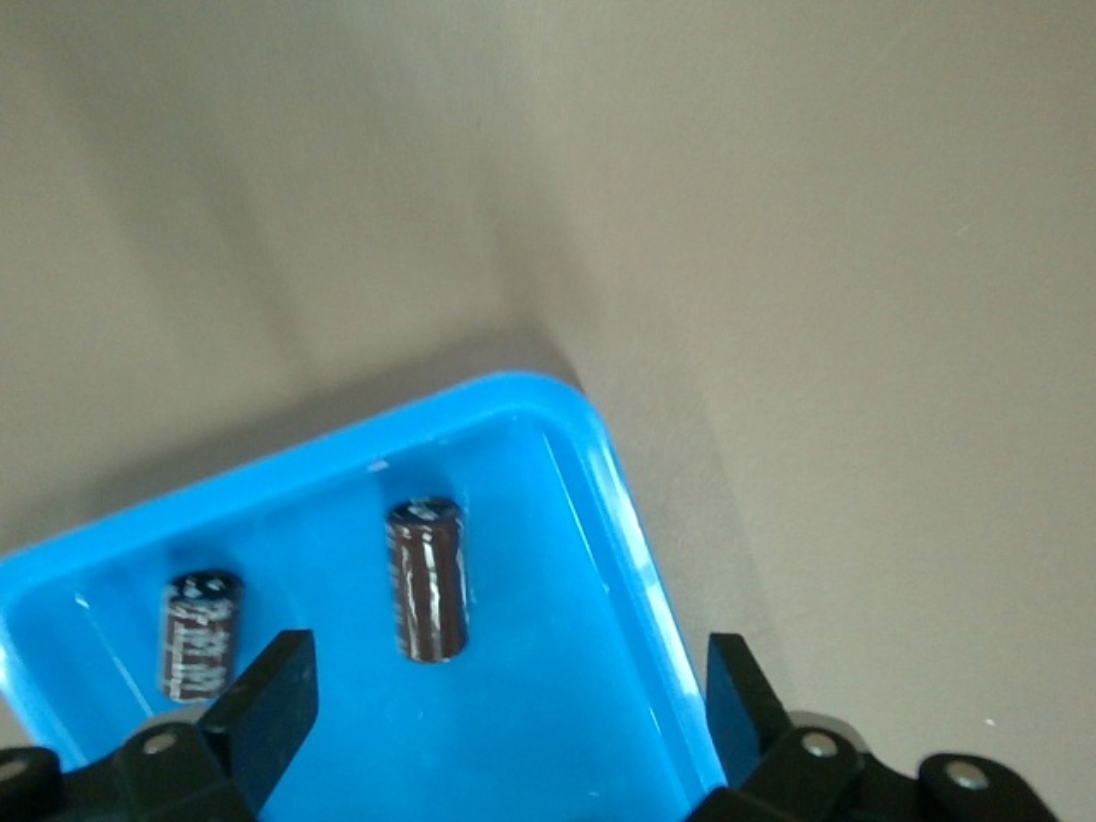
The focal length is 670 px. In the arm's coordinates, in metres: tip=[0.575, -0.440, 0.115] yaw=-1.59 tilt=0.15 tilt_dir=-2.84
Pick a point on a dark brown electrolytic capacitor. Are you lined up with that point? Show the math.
Dark brown electrolytic capacitor: at (423, 526)
Spot straight below the gripper: (515, 500)
Gap right in the picture: about -0.033 m
Gap up in the picture: about 0.004 m
Picture right, in the arm's axes = (cos(yaw), sin(yaw)) = (cos(-1.59), sin(-1.59)) = (-0.019, -1.000)
Picture up, in the arm's axes = (-sin(yaw), cos(yaw)) = (1.000, -0.019)
Move = gap right * picture right + gap up * picture up = -0.033 * (-0.019, -1.000) + 0.004 * (1.000, -0.019) = (0.005, 0.033) m
Goal = tip + move = (0.575, -0.440) + (0.005, 0.033) = (0.580, -0.407) m
Distance to move = sqrt(0.005^2 + 0.033^2) = 0.033 m
Lined up (within 0.02 m)? 0.033 >= 0.02, so no
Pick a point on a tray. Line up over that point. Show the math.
Tray: at (565, 718)
Spot straight below the gripper: (515, 500)
Gap right in the picture: about 0.021 m
Gap up in the picture: about -0.108 m
Picture right, in the arm's axes = (cos(yaw), sin(yaw)) = (cos(-1.59), sin(-1.59)) = (-0.019, -1.000)
Picture up, in the arm's axes = (-sin(yaw), cos(yaw)) = (1.000, -0.019)
Move = gap right * picture right + gap up * picture up = 0.021 * (-0.019, -1.000) + (-0.108) * (1.000, -0.019) = (-0.108, -0.019) m
Goal = tip + move = (0.575, -0.440) + (-0.108, -0.019) = (0.467, -0.459) m
Distance to move = sqrt((-0.108)^2 + (-0.019)^2) = 0.110 m
Lined up already (within 0.02 m)? 0.110 >= 0.02, so no
